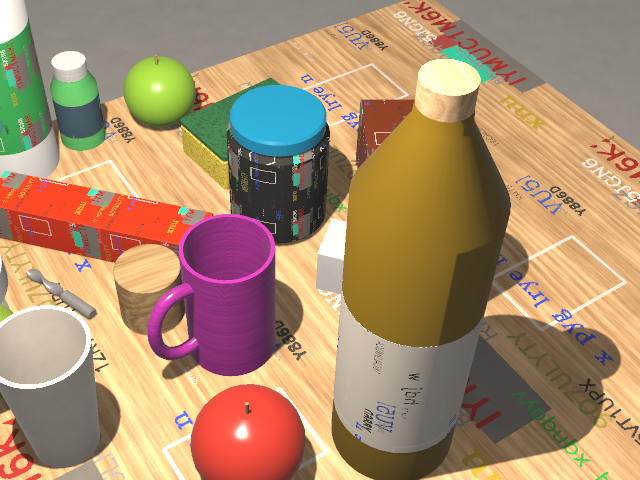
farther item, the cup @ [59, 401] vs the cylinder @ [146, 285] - the cylinder
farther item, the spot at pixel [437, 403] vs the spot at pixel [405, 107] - the spot at pixel [405, 107]
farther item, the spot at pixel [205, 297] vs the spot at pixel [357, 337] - the spot at pixel [205, 297]
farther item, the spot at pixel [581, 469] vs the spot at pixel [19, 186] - the spot at pixel [19, 186]
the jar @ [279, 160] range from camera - 714 millimeters
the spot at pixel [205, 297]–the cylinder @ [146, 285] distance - 74 millimeters
